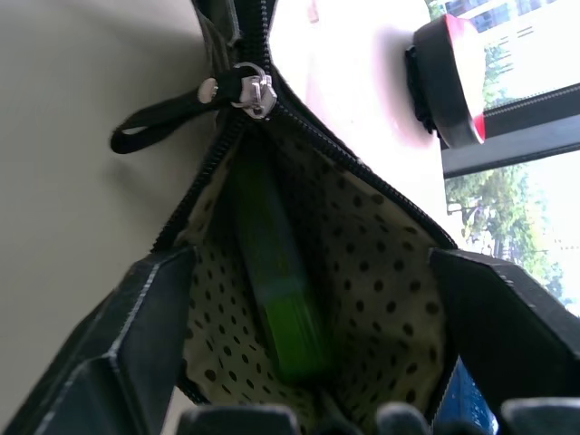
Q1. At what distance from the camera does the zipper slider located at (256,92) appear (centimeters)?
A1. Roughly 9.6 cm.

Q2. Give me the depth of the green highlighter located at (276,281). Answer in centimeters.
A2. Looks like 14.3 cm.

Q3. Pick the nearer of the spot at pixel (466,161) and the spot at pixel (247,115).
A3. The spot at pixel (247,115), I think.

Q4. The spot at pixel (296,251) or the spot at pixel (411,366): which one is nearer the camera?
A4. That's the spot at pixel (411,366).

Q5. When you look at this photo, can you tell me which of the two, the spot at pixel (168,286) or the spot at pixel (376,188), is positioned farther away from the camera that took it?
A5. My answer is the spot at pixel (376,188).

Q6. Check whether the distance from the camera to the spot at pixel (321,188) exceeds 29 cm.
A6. No

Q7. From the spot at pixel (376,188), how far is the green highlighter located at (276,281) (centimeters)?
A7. Around 5.8 cm, point to point.

